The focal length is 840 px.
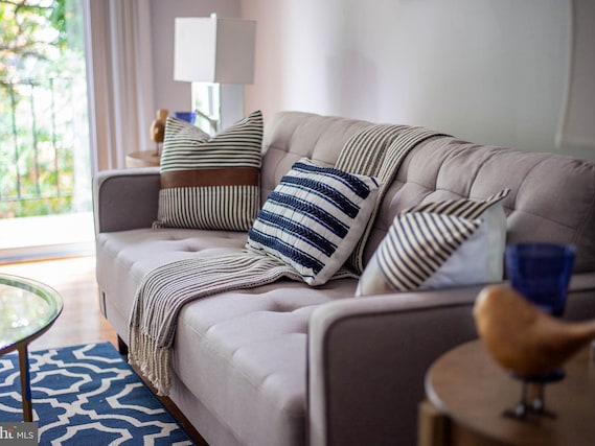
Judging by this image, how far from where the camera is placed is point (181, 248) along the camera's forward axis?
2.96 metres

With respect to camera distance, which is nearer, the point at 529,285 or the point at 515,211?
the point at 529,285

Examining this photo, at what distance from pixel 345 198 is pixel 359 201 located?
0.04m

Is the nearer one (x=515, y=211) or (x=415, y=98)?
(x=515, y=211)

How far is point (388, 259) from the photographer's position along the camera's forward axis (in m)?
1.84

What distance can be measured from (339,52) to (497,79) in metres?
1.14

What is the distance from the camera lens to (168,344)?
239cm

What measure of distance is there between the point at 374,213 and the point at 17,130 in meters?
3.15

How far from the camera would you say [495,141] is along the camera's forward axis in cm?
284

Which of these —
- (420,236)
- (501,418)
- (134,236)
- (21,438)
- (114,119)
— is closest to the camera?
(501,418)

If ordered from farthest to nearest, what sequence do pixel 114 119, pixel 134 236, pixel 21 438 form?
1. pixel 114 119
2. pixel 134 236
3. pixel 21 438

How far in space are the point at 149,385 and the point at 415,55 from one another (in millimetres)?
1592

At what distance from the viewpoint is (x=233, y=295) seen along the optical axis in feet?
7.77

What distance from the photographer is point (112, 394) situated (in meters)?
2.81

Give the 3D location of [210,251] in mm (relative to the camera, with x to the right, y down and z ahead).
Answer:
(-295, 96, 2852)

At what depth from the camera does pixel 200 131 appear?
3384mm

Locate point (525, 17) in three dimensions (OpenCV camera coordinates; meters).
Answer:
(0.72, -0.65, 2.65)

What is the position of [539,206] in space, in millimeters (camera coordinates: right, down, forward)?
(562, -39, 1948)

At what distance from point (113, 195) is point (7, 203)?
2.13 meters

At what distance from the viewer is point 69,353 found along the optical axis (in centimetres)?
322

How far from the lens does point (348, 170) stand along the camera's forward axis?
8.80 feet

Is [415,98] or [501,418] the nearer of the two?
[501,418]

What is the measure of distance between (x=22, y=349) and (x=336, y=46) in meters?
2.15
